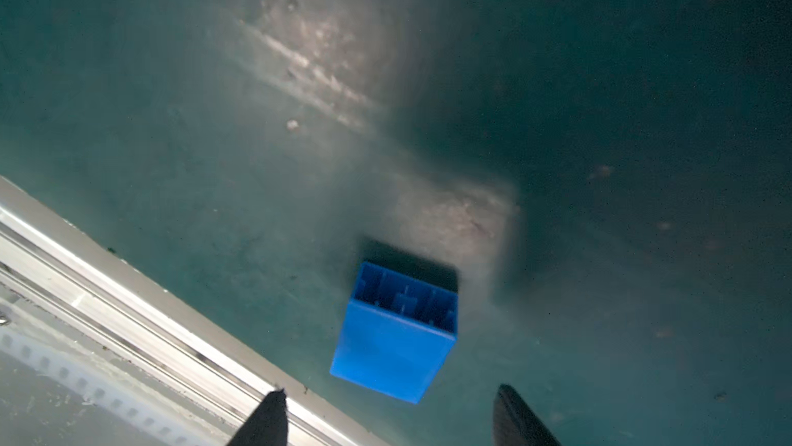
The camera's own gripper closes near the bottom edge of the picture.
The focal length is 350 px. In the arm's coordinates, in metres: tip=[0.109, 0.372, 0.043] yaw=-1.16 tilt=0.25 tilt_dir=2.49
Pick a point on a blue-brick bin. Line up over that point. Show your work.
Blue-brick bin: at (399, 331)
Spot straight below the gripper: (387, 361)
Error right in the picture ~ 0.003 m
Error up in the picture ~ 0.014 m
Picture right, in the arm's axes = (cos(yaw), sin(yaw)) = (cos(-1.16), sin(-1.16)) = (0.399, -0.917)
Picture up, in the arm's axes = (-sin(yaw), cos(yaw)) = (0.917, 0.399)
Move = error right * picture right + error up * picture up = 0.003 * (0.399, -0.917) + 0.014 * (0.917, 0.399) = (0.014, 0.003) m
New position = tip + move = (0.109, 0.372) + (0.014, 0.003) = (0.123, 0.375) m
Distance to move = sqrt(0.014**2 + 0.003**2) = 0.014 m
Lined up before moving (within 0.02 m)? 0.014 < 0.02, so yes
